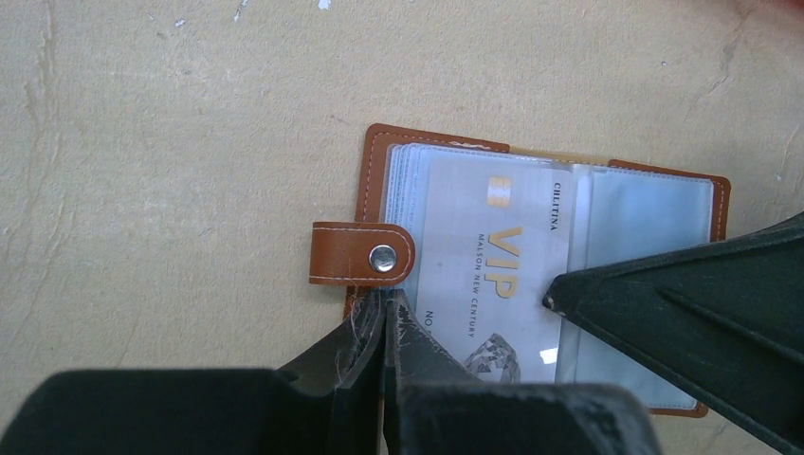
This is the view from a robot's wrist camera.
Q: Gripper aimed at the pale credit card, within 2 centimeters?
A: No
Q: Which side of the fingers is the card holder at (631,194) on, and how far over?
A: Right by 9.9 centimeters
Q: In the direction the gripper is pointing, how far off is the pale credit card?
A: Around 2.0 centimeters
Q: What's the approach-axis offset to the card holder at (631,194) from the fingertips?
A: Around 4.1 centimeters
